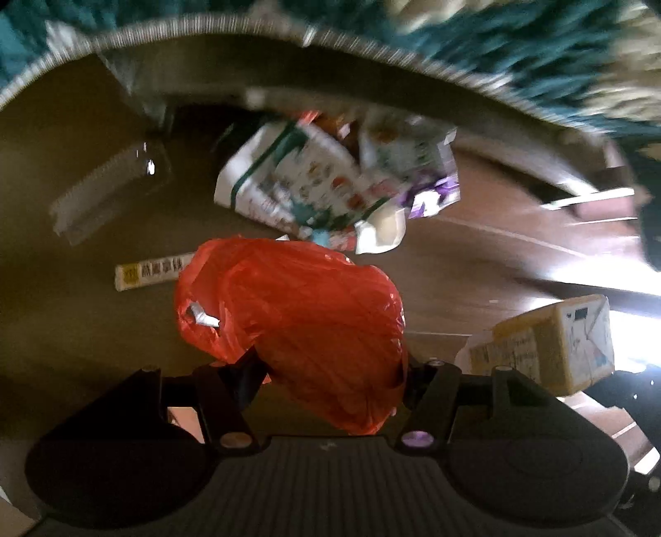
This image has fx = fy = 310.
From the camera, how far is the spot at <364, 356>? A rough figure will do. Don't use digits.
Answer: one hundred sixteen millimetres
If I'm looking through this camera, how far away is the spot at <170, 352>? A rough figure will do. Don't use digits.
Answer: three hundred twenty-six millimetres
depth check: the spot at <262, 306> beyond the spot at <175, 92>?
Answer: nope
